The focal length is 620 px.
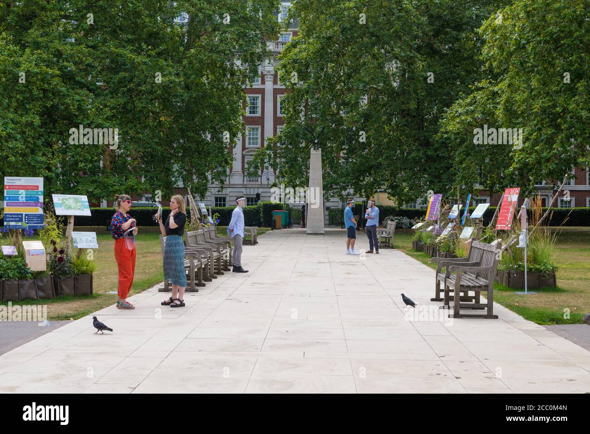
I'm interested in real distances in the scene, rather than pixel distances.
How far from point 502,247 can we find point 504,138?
18454 millimetres

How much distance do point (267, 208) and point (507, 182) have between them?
19.2 meters

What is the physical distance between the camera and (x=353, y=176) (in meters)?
36.5

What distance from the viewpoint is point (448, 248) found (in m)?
18.2

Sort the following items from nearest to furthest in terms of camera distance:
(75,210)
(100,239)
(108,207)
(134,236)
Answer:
(134,236), (75,210), (100,239), (108,207)

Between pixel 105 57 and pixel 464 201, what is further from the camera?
pixel 464 201

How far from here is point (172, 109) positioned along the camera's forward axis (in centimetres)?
3484

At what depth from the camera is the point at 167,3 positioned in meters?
36.8

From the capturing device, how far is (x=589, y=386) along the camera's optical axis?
5.48 metres

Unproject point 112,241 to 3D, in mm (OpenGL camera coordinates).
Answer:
(-8283, -1114, -28406)

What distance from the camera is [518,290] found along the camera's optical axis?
40.5ft

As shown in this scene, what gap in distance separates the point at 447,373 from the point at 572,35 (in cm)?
2140

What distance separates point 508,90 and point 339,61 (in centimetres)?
1197

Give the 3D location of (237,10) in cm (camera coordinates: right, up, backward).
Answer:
(-327, 1177, -3562)

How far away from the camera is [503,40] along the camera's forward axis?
85.8ft

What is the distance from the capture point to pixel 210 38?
34812 millimetres

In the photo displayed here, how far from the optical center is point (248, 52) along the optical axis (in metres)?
35.4

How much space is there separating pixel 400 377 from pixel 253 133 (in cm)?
5909

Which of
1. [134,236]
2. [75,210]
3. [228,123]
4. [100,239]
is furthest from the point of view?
[228,123]

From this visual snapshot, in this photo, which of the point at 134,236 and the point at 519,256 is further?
the point at 519,256

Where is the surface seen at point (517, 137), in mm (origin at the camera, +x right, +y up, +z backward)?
(9781, 3497, -27516)

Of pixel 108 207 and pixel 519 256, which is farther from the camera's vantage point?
pixel 108 207

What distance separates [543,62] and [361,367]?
21.8 meters
